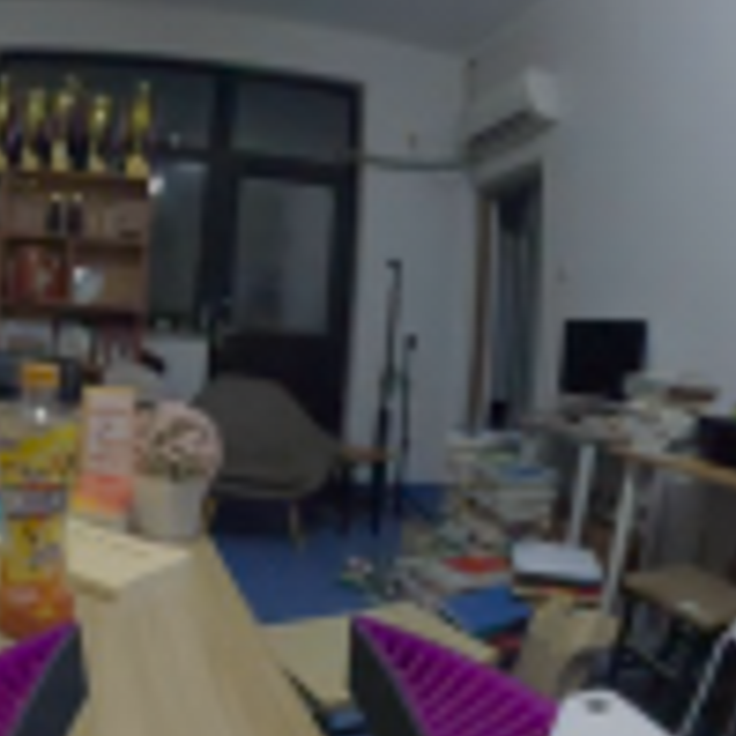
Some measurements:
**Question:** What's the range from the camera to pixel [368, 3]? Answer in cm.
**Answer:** around 362.0 centimetres

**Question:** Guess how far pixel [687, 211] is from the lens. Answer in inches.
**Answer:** around 94.2 inches

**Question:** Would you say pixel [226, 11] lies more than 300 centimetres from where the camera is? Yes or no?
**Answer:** yes

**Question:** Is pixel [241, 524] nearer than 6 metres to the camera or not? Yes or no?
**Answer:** yes

